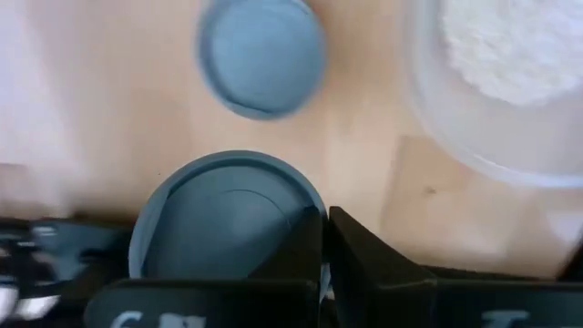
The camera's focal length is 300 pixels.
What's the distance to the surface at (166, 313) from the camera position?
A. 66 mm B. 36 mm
B

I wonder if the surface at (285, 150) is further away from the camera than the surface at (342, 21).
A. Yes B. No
A

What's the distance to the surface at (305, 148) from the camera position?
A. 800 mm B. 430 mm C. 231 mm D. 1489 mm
C

